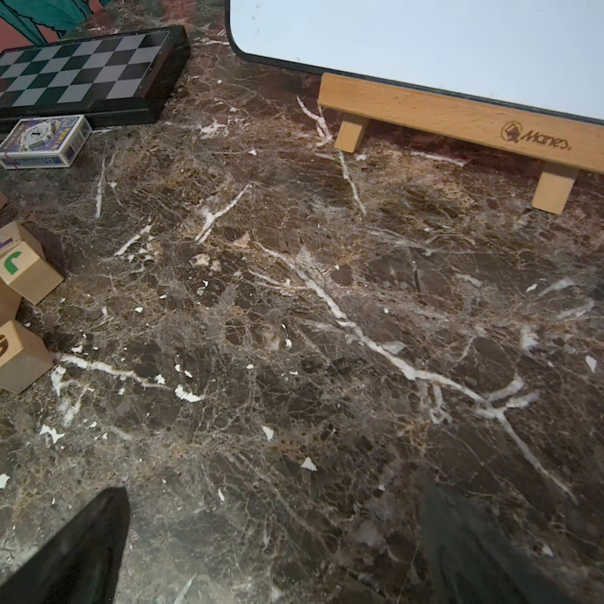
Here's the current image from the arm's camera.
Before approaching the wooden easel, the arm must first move 18.0 centimeters right and 8.1 centimeters up.
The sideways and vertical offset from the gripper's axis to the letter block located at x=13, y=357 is 16.9 centimeters left and 3.6 centimeters down.
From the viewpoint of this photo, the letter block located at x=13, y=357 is 22.1 centimeters away.
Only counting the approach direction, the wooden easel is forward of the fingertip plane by 16.0 centimeters.
